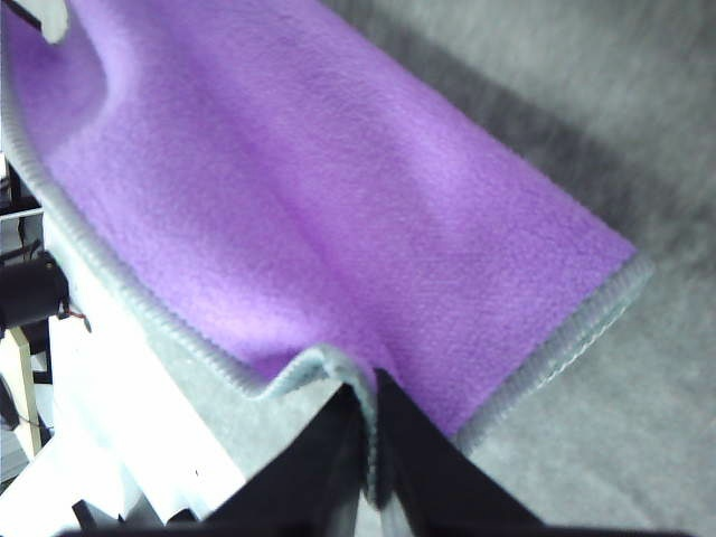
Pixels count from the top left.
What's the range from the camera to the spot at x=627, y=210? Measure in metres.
about 0.138 m

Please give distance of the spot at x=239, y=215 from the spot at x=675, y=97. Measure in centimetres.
about 11.6 cm

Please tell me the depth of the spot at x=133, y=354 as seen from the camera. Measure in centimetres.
about 44.2 cm

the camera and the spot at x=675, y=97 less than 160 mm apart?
yep

